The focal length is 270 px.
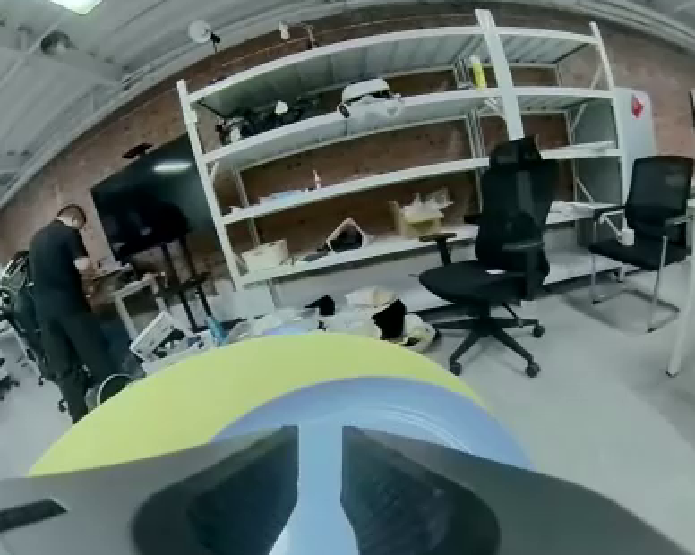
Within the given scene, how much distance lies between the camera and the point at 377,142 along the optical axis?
2071mm

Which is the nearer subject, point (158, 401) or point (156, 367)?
point (158, 401)

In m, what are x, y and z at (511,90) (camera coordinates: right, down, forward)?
(0.999, -1.134, 1.351)

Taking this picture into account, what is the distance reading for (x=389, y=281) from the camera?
233.1 cm

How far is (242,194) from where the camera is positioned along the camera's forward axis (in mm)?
2122

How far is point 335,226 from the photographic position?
224.3cm

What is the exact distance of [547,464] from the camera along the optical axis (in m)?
0.703

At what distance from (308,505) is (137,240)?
8.019 feet

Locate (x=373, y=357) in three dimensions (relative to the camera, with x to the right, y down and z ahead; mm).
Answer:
(38, 113, 372)

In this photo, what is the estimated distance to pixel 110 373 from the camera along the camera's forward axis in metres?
1.341

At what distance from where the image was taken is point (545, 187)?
112.2cm

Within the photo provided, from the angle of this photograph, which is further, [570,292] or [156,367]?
[570,292]

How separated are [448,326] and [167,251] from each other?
7.333ft

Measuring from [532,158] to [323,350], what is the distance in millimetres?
1423

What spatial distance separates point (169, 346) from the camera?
1231 millimetres

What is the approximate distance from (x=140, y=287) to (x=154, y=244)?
1.579 ft

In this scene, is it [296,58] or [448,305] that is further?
[448,305]
